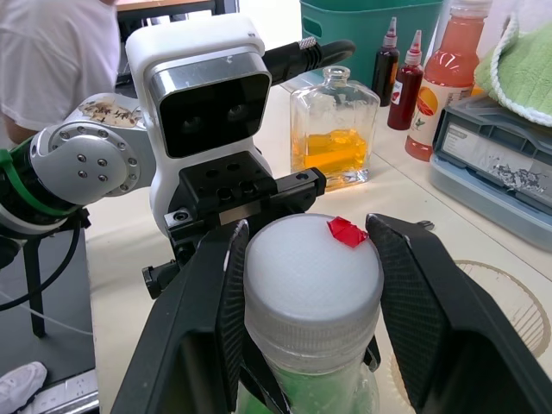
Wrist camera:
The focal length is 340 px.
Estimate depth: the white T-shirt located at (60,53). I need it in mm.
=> ~829 mm.
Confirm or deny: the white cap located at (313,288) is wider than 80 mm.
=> No.
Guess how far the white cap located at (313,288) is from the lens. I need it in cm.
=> ~8.1 cm.
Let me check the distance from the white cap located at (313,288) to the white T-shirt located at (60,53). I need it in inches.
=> ~39.5 in.
